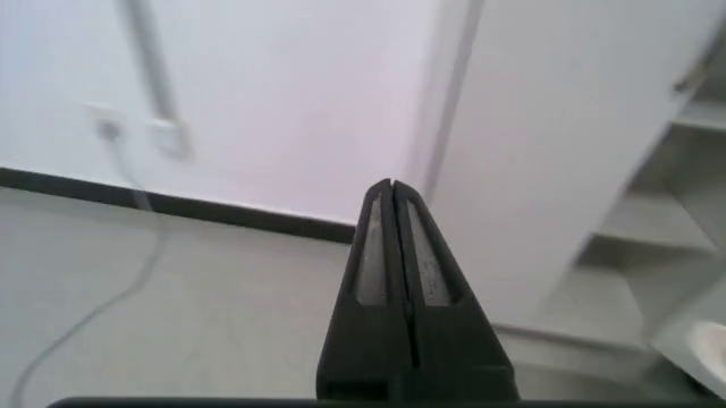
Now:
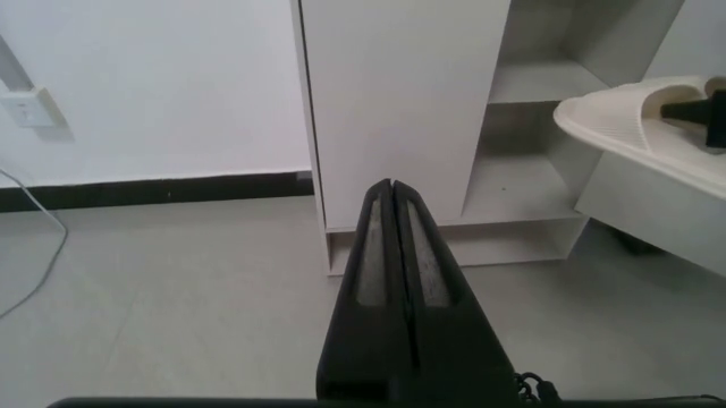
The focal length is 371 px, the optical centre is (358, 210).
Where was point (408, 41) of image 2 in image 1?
[529, 183]
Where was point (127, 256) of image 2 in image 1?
[213, 274]
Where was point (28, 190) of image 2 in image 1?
[144, 194]
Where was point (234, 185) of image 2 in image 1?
[316, 227]
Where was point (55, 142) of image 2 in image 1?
[176, 160]
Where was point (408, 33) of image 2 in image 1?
[531, 177]
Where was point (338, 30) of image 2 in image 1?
[469, 163]
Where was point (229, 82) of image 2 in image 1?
[339, 144]
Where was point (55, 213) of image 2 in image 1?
[158, 216]
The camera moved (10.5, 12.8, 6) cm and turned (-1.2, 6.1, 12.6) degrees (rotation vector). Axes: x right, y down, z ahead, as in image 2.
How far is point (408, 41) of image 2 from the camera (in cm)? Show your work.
Same point in image 1: (529, 183)
Lens distortion: small
With the camera's turn undone = (529, 183) rotated by (1.2, -6.1, -12.6) degrees = (474, 145)
Disparity in y = 145 - 41 = 104 px
Pixels from centre = 145 - 210 = -65 px
Depth = (focal length * move down - pixels from centre * move ahead) / disparity = (371 * 12.8 - (-65) * 6) / 104 = (4748.8 - (-390)) / 104 = 5138.8 / 104 = 49.4 cm
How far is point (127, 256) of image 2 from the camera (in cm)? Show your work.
Same point in image 1: (213, 274)
Lens distortion: small
With the camera's turn undone = (213, 274) rotated by (1.2, -6.1, -12.6) degrees = (184, 305)
Disparity in x = 184 - 127 = 57 px
Pixels from centre = 184 - 358 = -174 px
Depth = (focal length * move right - pixels from centre * move ahead) / disparity = (371 * 10.5 - (-174) * 6) / 57 = (3895.5 - (-1044)) / 57 = 4939.5 / 57 = 86.7 cm
